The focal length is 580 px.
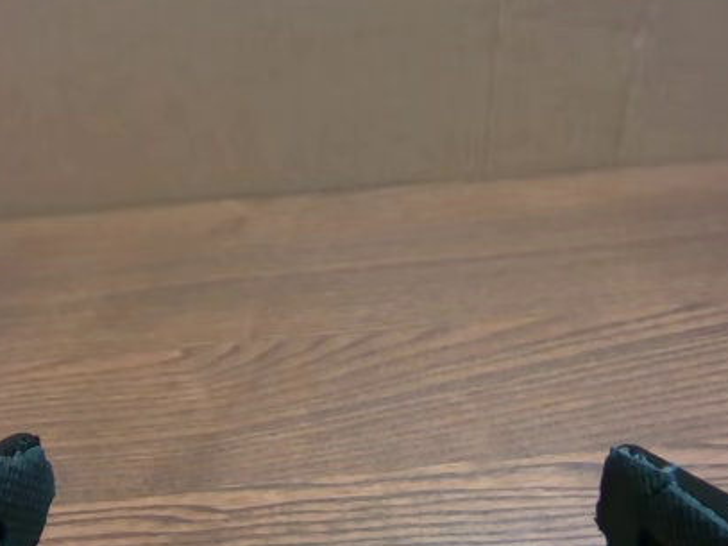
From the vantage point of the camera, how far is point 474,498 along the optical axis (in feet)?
0.945

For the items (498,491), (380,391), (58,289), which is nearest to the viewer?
(498,491)

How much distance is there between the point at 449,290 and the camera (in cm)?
44.5

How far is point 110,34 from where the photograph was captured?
0.512 m

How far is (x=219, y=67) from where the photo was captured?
539 millimetres

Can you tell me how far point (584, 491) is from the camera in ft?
0.957

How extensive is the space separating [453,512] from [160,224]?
1.316 feet

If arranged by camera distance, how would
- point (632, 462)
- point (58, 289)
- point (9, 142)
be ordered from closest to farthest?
point (632, 462) < point (58, 289) < point (9, 142)

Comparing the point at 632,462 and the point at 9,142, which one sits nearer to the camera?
the point at 632,462

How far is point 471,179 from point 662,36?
0.228 metres

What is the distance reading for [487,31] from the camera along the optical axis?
55.5cm

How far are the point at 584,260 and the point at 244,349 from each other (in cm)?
27.9

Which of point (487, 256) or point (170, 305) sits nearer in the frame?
point (170, 305)

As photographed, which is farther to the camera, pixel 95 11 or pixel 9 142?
pixel 9 142

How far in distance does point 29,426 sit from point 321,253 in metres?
0.256

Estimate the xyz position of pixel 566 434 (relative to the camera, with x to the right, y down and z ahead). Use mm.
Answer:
(109, 87, 323)

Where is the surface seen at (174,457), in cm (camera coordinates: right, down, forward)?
(-10.3, 10.0, 31.1)

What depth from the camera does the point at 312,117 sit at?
575 millimetres

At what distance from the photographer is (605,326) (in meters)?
0.404

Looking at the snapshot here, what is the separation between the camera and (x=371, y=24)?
0.537 metres

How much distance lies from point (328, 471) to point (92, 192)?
0.431 meters

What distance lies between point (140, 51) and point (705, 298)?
0.513 meters

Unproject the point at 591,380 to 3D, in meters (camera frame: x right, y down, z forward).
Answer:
(0.136, 0.064, 0.359)
